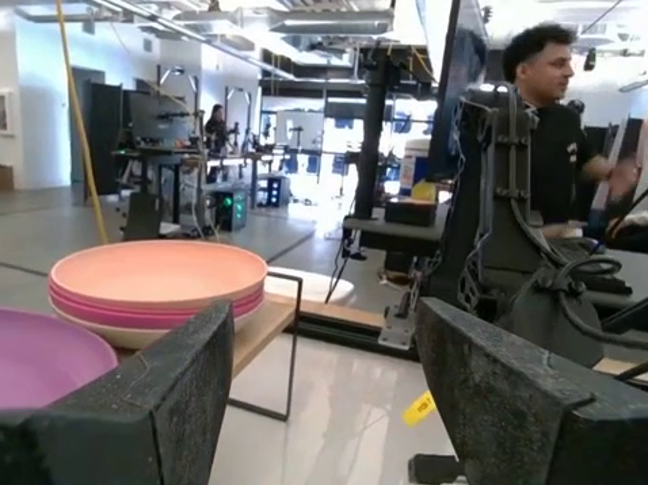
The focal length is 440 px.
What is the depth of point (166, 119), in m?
3.83
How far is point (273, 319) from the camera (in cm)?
45.8
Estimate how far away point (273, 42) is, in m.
4.55
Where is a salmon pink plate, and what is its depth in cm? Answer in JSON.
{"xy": [152, 275], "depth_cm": 45.3}
